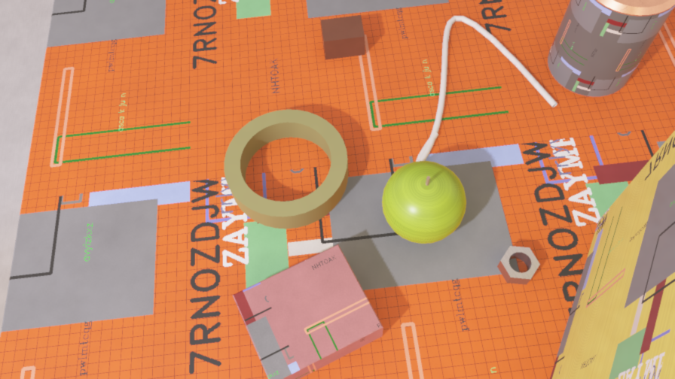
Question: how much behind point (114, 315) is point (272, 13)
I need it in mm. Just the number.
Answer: 138

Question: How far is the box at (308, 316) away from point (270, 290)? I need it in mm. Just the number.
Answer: 35

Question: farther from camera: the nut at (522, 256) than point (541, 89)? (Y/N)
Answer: N

